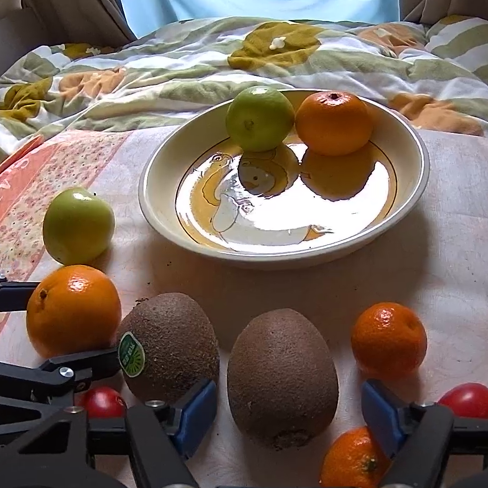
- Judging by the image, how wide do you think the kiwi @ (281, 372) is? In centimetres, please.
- 4.0 cm
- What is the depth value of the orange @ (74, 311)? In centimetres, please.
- 17.2 cm
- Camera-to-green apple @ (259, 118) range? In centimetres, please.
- 25.4 cm
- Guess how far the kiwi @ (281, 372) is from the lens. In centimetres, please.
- 12.6 cm
